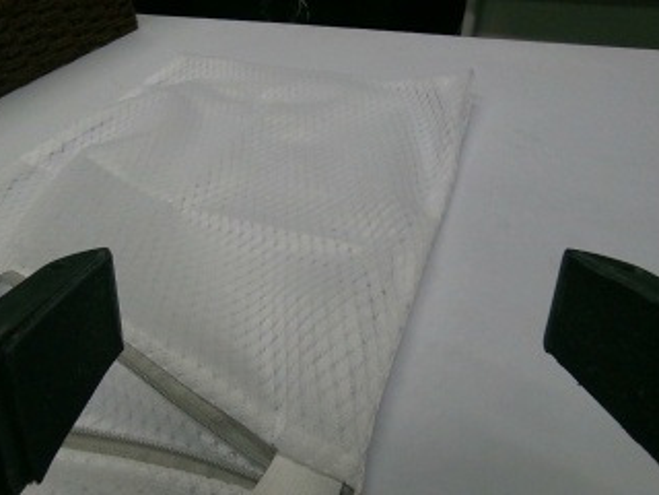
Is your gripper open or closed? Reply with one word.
Open
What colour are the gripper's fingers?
Very dark, nearly black
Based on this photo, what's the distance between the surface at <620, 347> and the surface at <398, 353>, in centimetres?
10.7
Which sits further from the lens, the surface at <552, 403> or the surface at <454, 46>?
surface at <454, 46>
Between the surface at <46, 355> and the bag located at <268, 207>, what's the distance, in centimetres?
18.9
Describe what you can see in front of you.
A white mesh bag with a greyish zip lies flat on a pale, smooth surface, between and beyond your two dark gripper fingers. A brown woven-looking object is partly visible in the top left corner, and the background beyond the surface is mostly dark.
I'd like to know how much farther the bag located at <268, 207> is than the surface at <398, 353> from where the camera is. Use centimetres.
6.7
